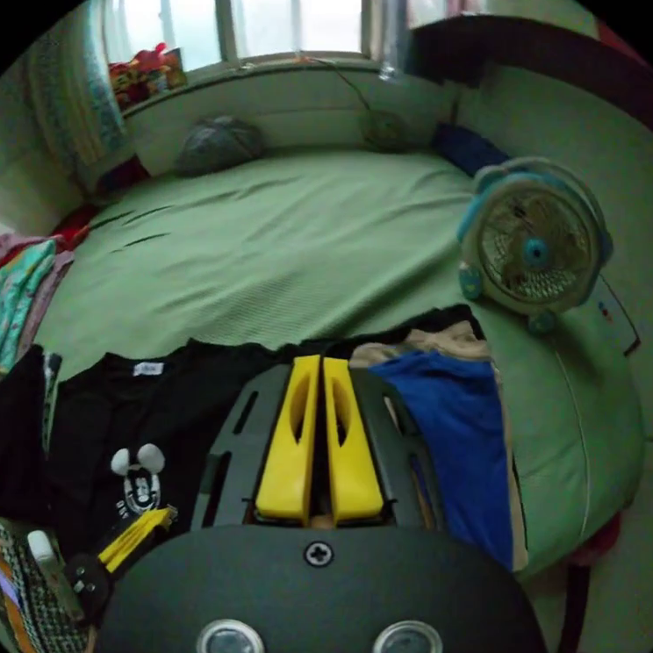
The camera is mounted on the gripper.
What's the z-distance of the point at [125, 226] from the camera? Close to 0.848 m.
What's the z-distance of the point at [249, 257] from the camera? Close to 0.615 m.
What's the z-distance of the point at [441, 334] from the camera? Close to 0.401 m.
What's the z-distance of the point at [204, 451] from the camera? Close to 0.322 m.
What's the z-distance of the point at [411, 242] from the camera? Close to 0.648 m.
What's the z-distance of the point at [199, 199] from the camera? Close to 0.897 m.
